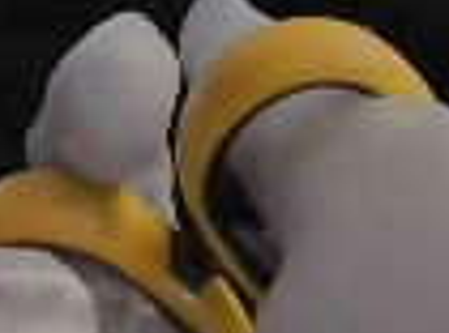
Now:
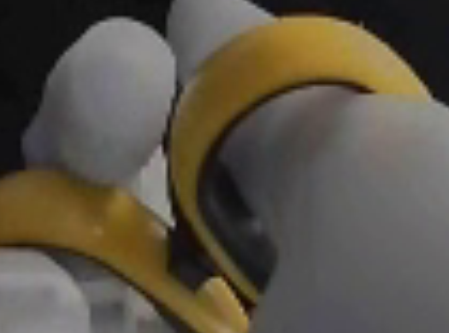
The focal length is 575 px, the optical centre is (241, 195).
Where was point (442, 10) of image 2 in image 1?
out of view
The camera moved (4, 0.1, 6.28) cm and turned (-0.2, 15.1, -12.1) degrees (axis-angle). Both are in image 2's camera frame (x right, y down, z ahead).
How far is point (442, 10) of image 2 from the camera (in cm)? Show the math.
Match in image 1: out of view, so can't triangulate
Depth by eye: about 99.6 cm
